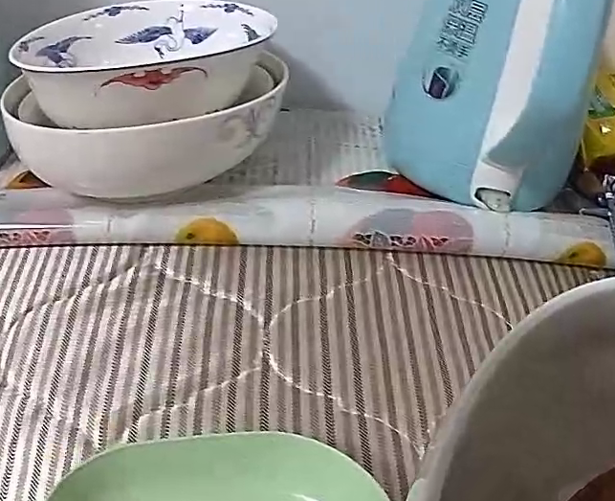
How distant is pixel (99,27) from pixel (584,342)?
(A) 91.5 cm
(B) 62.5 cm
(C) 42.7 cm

(C)

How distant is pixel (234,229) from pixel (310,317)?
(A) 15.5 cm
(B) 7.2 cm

(B)

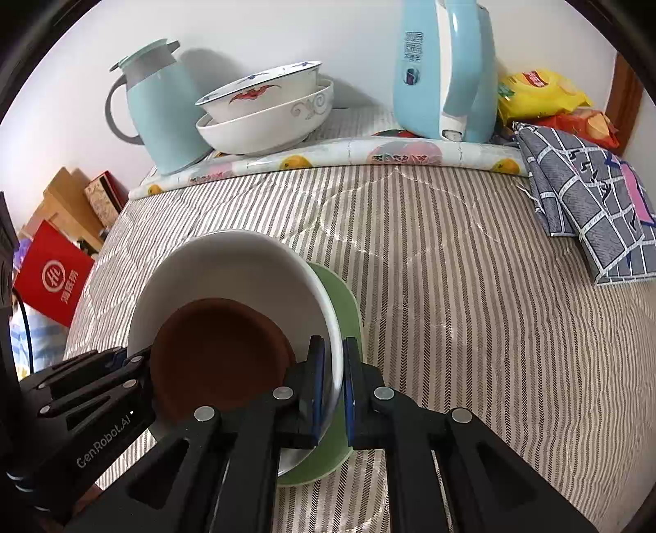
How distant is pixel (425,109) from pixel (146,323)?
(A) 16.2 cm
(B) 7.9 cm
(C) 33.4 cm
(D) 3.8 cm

(C)

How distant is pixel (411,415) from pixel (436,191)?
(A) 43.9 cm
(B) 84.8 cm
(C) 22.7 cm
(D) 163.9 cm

(C)

